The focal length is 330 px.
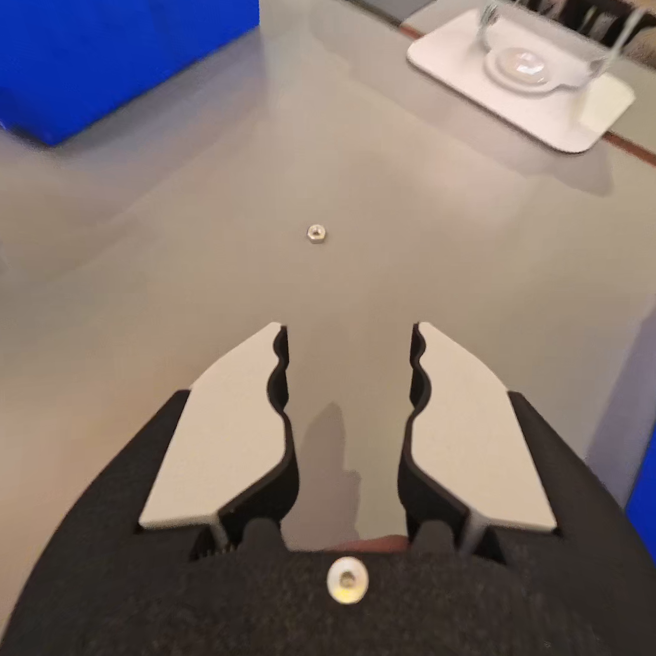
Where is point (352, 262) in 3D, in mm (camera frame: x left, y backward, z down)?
(-21, -260, -49)

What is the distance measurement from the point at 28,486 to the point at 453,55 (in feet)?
1.768

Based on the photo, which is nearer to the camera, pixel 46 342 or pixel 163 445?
pixel 163 445

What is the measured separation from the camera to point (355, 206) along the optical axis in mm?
286

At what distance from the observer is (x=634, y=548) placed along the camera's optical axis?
0.051 metres

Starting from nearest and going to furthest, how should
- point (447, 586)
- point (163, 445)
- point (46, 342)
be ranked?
point (447, 586), point (163, 445), point (46, 342)

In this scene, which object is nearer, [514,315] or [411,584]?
[411,584]

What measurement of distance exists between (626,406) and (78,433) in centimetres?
34.8

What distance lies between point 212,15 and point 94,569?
0.451 m

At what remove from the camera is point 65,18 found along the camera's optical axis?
264mm

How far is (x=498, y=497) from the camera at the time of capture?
0.198 ft

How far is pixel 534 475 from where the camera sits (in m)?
0.064

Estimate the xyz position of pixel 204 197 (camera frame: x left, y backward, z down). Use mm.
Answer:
(97, -284, -102)

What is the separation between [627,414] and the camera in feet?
0.680

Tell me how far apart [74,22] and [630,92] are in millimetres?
541

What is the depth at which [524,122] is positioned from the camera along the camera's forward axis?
1.116 ft

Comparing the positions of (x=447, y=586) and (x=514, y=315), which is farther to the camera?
(x=514, y=315)

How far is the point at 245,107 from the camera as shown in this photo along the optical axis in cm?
33.9

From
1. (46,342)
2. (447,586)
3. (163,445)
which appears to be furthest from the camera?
(46,342)

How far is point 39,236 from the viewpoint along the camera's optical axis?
0.856 feet

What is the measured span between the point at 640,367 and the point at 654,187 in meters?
0.207

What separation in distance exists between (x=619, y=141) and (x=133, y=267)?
478mm

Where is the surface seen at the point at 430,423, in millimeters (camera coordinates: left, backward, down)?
(-25, -78, 24)
